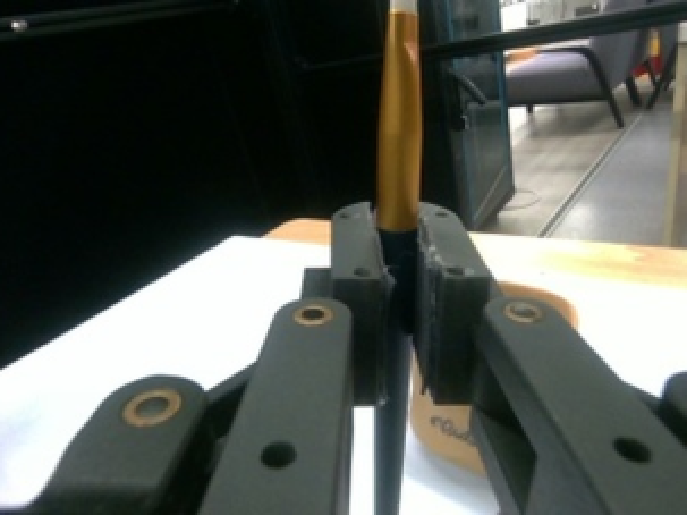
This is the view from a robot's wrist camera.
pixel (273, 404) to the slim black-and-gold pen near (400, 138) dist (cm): 6.2
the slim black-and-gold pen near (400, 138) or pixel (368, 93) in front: slim black-and-gold pen near (400, 138)
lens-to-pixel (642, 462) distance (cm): 4.8
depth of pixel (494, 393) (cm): 7.7
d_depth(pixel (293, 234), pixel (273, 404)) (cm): 57.2
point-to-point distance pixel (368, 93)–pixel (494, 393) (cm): 137.7
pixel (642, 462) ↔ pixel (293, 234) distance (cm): 59.0
